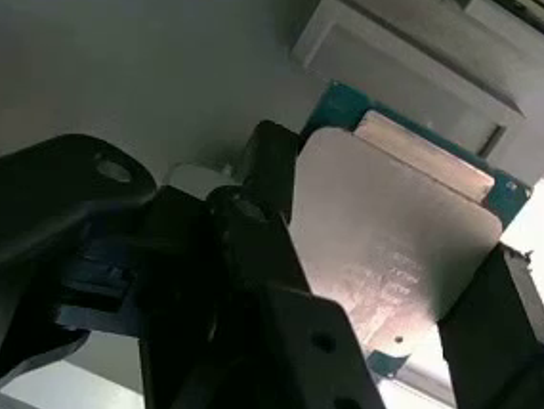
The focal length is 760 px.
Question: What distance is the point at (409, 392) from the camera at (inches)? Return JSON.
Answer: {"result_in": 9.4}

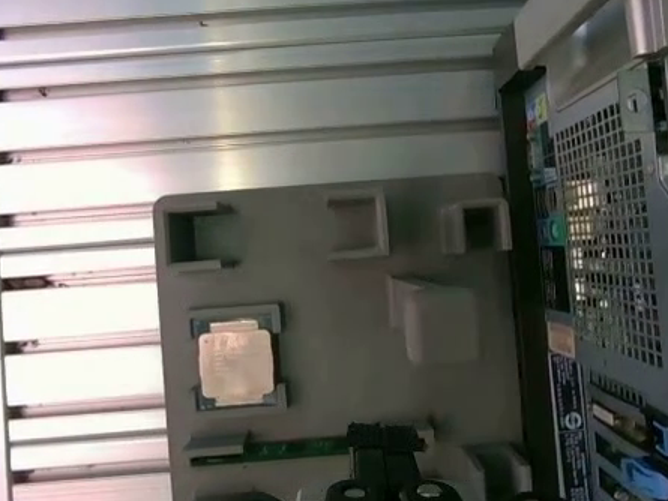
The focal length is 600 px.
Question: What distance is the point at (198, 222) from the camera at (inches)? Return JSON.
Answer: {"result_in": 14.4}

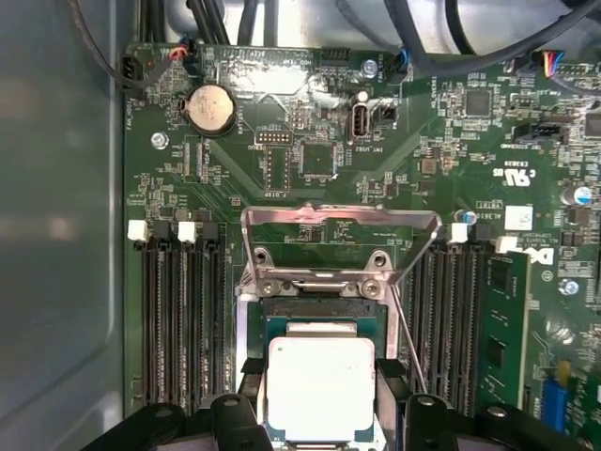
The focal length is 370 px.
Question: What distance is the point at (85, 55) from the camera at (inches)? Return JSON.
Answer: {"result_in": 5.5}

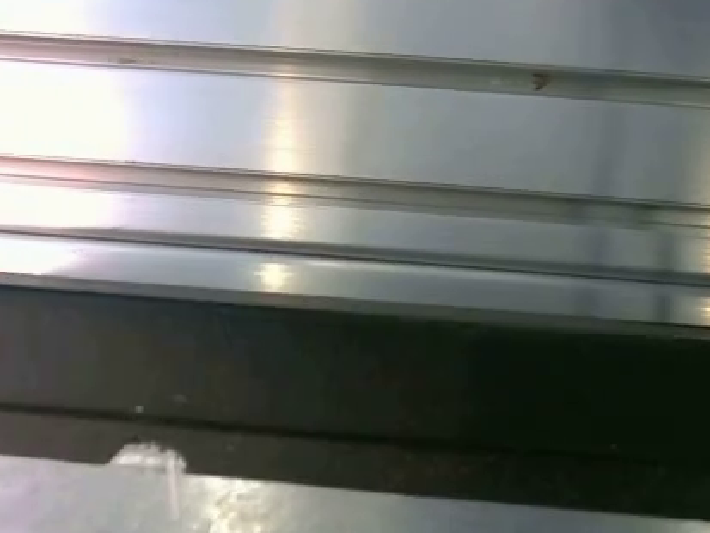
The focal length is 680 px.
Question: What distance is the point at (232, 12) from the camera at (inches)? Return JSON.
Answer: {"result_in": 9.1}

